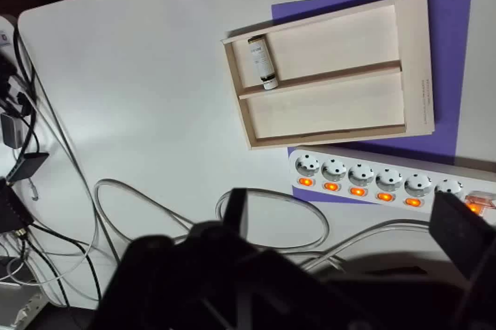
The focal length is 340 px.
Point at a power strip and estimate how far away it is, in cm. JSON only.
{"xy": [378, 179], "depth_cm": 53.1}
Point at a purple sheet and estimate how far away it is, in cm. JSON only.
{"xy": [432, 147], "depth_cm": 51.7}
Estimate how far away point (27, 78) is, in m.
0.647
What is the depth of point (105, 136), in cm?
67.4
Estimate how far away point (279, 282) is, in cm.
8.5
